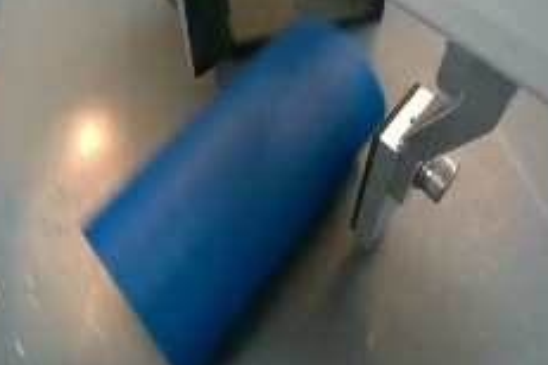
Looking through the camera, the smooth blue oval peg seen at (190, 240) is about 102 mm away.
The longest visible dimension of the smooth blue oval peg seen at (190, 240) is 97 mm.
